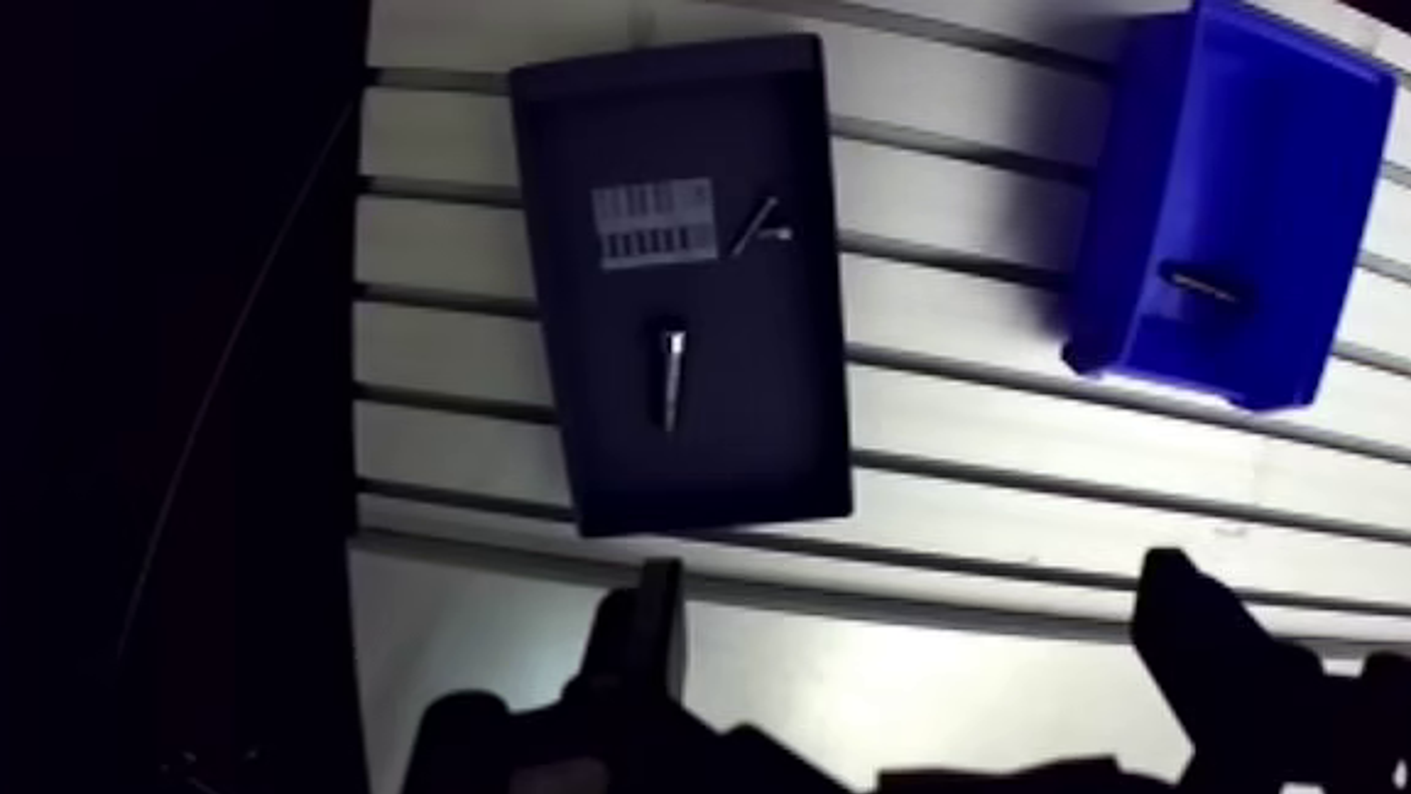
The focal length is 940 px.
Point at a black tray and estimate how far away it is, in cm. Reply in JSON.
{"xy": [718, 466], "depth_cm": 43.7}
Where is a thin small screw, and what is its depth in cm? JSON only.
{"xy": [753, 229], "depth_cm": 38.9}
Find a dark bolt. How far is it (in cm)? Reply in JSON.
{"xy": [669, 376], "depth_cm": 40.8}
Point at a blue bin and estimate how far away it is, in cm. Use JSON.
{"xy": [1284, 150], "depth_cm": 36.9}
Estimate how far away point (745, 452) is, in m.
0.435
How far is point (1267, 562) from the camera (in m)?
0.470
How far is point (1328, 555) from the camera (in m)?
0.471
